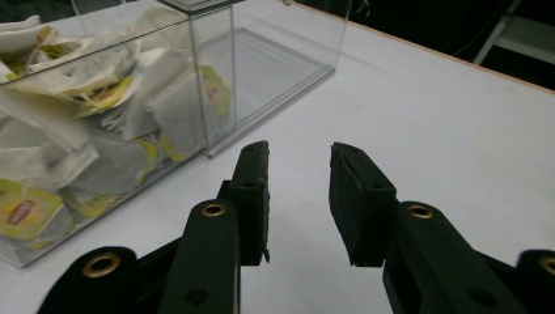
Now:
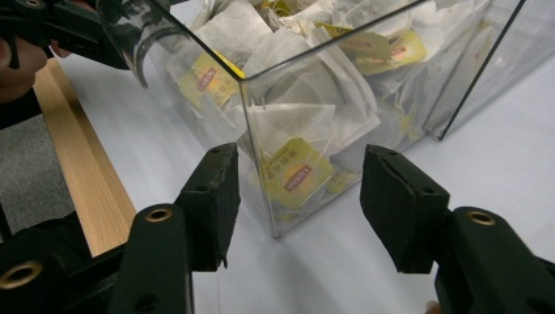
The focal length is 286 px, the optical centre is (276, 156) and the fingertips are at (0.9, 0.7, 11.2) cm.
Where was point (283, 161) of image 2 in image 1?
out of view
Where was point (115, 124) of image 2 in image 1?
out of view
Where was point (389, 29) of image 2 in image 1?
[81, 81]
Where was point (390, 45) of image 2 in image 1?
[98, 93]
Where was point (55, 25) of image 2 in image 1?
out of view
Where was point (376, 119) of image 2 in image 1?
[93, 153]
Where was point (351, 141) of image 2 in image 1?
[76, 174]
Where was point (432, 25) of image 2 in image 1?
[145, 70]
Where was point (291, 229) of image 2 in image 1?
[40, 257]
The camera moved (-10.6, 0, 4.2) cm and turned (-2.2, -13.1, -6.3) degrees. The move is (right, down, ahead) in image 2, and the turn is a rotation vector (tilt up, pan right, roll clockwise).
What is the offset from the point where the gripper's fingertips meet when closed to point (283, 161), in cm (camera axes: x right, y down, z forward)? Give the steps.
Same point in image 1: out of view, so can't triangulate
Estimated depth ≈ 12.1 cm
Right of the camera = (x − centre x) × depth / focal length = (283 − 276) × 12.1 / 286 = 0.3 cm
Down from the camera = (y − centre y) × depth / focal length = (161 − 156) × 12.1 / 286 = 0.2 cm
From the fingertips = (right, down, depth) − fingertips = (0.3, 0.2, 12.1) − (0.9, 0.7, 11.2) = (-0.6, -0.5, 0.9) cm
Between the fingers? maybe
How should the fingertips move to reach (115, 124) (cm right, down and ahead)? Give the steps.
Same point in image 1: out of view, so can't triangulate
Estimated depth ≈ 21.2 cm
Right of the camera ≈ -12.1 cm
Down from the camera ≈ -2.4 cm
From the fingertips = (right, down, depth) − fingertips = (-12.1, -2.4, 21.2) − (0.9, 0.7, 11.2) = (-13.0, -3.1, 10.0) cm
Between the fingers? no
